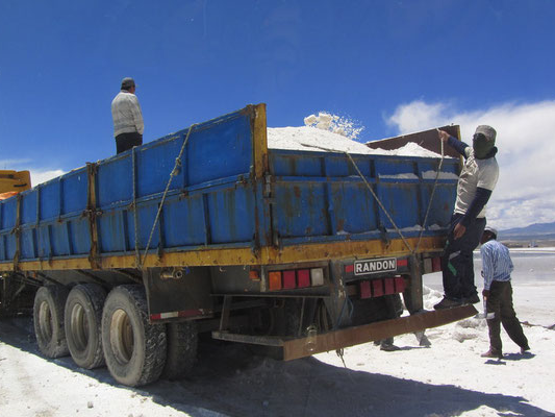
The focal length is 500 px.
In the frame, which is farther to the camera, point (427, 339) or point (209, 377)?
point (427, 339)

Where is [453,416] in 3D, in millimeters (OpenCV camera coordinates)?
(1450, 1716, 4257)

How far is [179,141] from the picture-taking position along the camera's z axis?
4.51 metres

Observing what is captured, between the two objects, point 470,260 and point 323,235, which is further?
point 470,260

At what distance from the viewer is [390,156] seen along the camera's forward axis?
4603 millimetres

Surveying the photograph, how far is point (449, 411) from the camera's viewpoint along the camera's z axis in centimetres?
440

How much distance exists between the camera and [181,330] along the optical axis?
510 cm

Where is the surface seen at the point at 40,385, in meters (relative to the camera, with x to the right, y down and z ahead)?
(-2.68, 2.00, 5.55)

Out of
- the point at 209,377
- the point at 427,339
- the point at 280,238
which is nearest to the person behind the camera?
the point at 280,238

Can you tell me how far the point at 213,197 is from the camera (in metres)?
4.08

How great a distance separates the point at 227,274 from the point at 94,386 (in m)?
2.19

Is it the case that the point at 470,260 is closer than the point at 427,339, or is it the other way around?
the point at 470,260

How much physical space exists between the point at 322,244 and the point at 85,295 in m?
3.43

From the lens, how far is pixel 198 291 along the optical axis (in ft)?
15.8

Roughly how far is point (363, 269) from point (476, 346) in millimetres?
3467

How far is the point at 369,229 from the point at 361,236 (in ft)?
0.46

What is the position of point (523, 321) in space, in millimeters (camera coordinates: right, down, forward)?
(4160, 1917, 8817)

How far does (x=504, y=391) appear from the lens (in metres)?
4.95

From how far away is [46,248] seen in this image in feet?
22.3

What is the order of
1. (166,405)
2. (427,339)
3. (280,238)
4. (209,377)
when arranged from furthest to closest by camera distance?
(427,339) → (209,377) → (166,405) → (280,238)

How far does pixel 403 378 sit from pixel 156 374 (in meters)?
2.61

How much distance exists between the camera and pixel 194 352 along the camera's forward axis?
524 centimetres

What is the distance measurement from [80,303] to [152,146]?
2.53m
